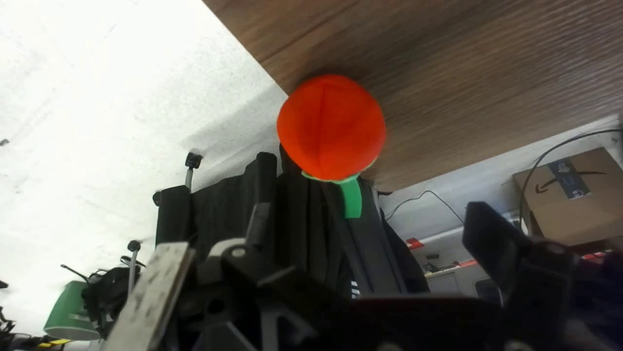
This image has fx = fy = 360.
Seen from the camera, the point at (112, 292) lies at a depth of 80.3in.
The point at (509, 30) is more remote from the camera than the point at (160, 263) by 2.4in.
From where the picture was taken, the point at (244, 276) is about 4.0in away.
The point at (76, 59) lies at roughly 38.8in from the camera.
